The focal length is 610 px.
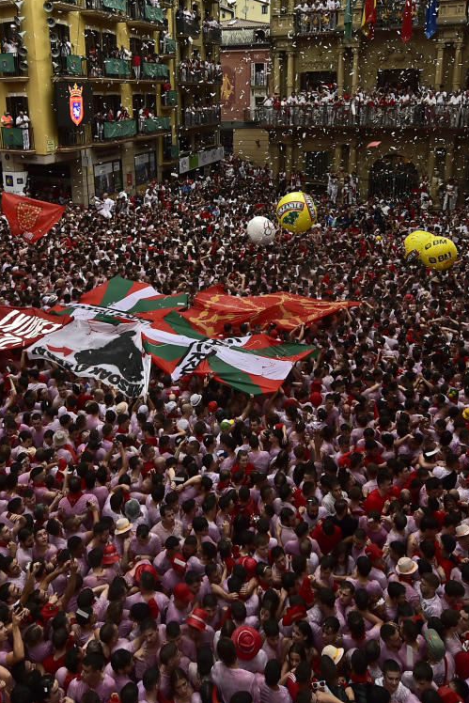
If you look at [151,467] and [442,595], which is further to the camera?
[151,467]

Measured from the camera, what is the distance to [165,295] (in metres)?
12.0

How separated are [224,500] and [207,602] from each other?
1.30 m

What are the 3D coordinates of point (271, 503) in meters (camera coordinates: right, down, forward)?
(0.37, 1.48, 6.66)

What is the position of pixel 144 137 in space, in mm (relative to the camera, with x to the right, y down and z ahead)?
(-4327, -10271, 27852)

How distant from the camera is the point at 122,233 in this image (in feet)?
57.3

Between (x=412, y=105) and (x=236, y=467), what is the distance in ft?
69.6

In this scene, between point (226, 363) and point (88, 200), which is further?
point (88, 200)

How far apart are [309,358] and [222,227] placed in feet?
29.5

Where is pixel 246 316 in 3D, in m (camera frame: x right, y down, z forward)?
(0.22, -0.68, 10.94)

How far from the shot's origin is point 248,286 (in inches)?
533

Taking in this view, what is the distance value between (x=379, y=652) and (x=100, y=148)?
22691 millimetres

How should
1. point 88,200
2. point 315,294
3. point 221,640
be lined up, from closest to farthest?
point 221,640 < point 315,294 < point 88,200

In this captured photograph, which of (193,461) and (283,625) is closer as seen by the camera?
(283,625)

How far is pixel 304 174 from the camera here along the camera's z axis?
27.6m

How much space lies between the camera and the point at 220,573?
5896mm

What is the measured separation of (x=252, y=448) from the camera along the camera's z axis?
7.87 m

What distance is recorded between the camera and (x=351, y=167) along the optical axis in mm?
26261

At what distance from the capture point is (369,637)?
542cm

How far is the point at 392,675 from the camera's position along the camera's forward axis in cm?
494

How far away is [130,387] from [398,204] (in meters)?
18.5

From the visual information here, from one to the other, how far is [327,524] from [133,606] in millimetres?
2012

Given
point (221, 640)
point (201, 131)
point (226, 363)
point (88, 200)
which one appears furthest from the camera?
point (201, 131)
